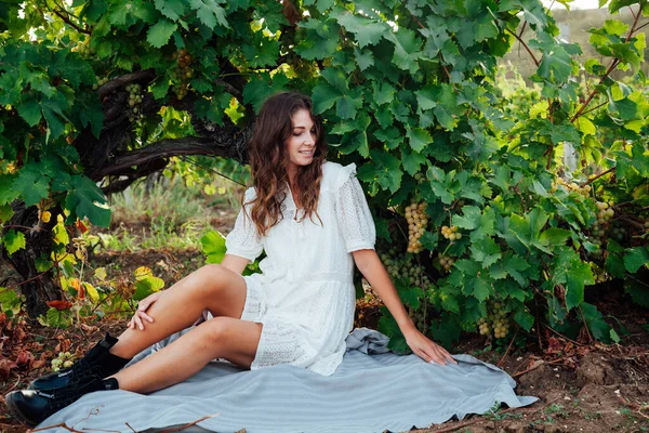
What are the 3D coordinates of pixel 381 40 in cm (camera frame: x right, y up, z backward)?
(22, 68, -304)

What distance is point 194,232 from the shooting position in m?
6.75

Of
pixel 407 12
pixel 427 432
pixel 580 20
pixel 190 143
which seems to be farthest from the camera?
pixel 580 20

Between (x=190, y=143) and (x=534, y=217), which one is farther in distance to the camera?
(x=190, y=143)

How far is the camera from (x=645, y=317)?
3416mm

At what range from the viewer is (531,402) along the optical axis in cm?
270

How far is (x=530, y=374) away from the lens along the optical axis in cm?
294

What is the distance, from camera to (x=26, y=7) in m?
3.58

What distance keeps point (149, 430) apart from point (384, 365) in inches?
38.8

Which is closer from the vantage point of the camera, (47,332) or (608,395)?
(608,395)

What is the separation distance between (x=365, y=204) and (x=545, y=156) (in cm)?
78

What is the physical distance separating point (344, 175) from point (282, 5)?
30.6 inches

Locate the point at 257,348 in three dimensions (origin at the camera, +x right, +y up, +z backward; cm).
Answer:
(-26, -51, -303)

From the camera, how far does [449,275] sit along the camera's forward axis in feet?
9.99

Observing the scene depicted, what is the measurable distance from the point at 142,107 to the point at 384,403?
5.71ft

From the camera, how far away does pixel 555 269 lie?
284 cm

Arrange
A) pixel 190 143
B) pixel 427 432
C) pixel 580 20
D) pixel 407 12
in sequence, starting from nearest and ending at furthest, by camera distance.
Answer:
1. pixel 427 432
2. pixel 407 12
3. pixel 190 143
4. pixel 580 20

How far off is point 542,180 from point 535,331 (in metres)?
0.62

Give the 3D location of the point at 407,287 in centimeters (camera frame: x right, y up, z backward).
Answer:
(35, -30, -330)

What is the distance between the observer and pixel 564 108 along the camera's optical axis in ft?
10.7

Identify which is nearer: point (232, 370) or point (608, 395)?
point (608, 395)

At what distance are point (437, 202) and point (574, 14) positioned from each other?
21.4ft

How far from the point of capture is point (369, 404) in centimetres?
285
